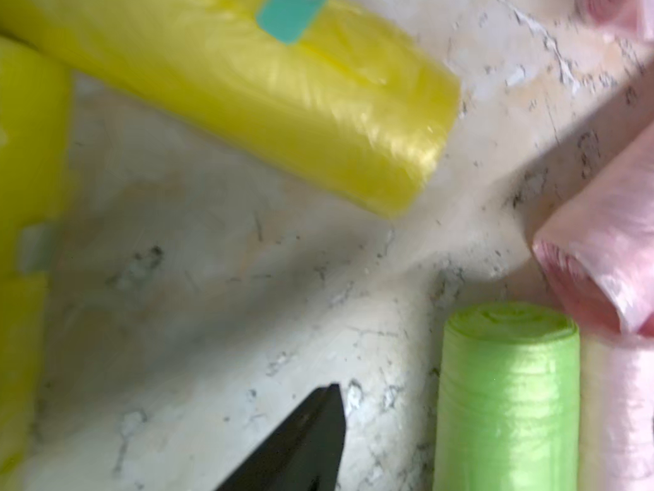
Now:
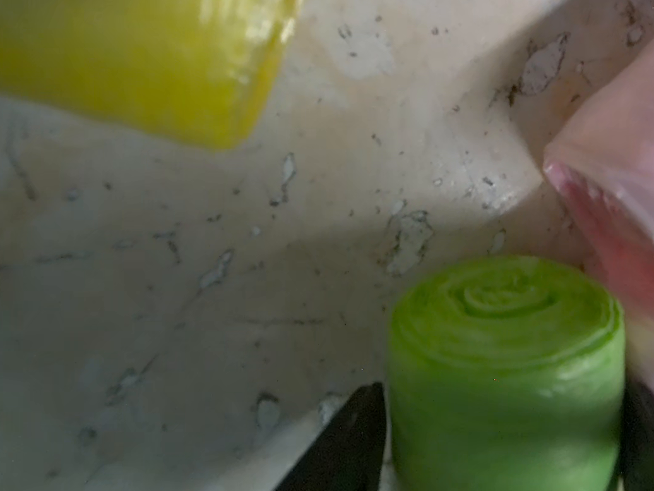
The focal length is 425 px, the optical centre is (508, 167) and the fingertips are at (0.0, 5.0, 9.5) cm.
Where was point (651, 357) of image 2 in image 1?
[595, 358]
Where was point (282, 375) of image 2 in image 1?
[366, 369]
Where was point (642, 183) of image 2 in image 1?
[588, 250]
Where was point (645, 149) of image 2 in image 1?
[590, 232]
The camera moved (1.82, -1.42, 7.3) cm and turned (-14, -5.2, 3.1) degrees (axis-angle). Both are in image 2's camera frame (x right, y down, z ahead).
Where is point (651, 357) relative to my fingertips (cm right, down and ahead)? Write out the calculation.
Same point in image 1: (595, 358)
Lens distortion: small
Without the rotation = (595, 358) rotated by (14, 5.2, -3.1) degrees = (635, 241)
Shift in y = 241 - 357 = -116 px
Pixels from centre = 241 - 167 = 74 px
Depth = (focal length · move down - pixels from centre · move ahead) / shift = (425 · (-1.42) - 74 · 7.3) / (-116) = (-603.5 - 540.2) / (-116) = -1143.7 / (-116) = 9.9 cm
Right of the camera ≈ 3.3 cm
Down from the camera ≈ 4.1 cm
From the fingertips = (right, down, depth) - fingertips = (3.3, 4.1, 9.9) - (0.0, 5.0, 9.5) = (3.3, -0.9, 0.4) cm
Between the fingers? maybe
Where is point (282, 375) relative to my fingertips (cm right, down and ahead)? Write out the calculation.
Same point in image 1: (366, 369)
Lens distortion: small
Without the rotation = (366, 369) rotated by (14, 5.2, -3.1) degrees = (424, 255)
Shift in x = 424 - 282 = 142 px
Pixels from centre = 424 - 508 = -84 px
Depth = (focal length · move right - pixels from centre · move ahead) / shift = (425 · 1.82 - (-84) · 7.3) / 142 = (773.5 - (-613.2)) / 142 = 1386.7 / 142 = 9.8 cm
Right of the camera ≈ -5.2 cm
Down from the camera ≈ 4.5 cm
From the fingertips = (right, down, depth) - fingertips = (-5.2, 4.5, 9.8) - (0.0, 5.0, 9.5) = (-5.2, -0.5, 0.3) cm
Between the fingers? no
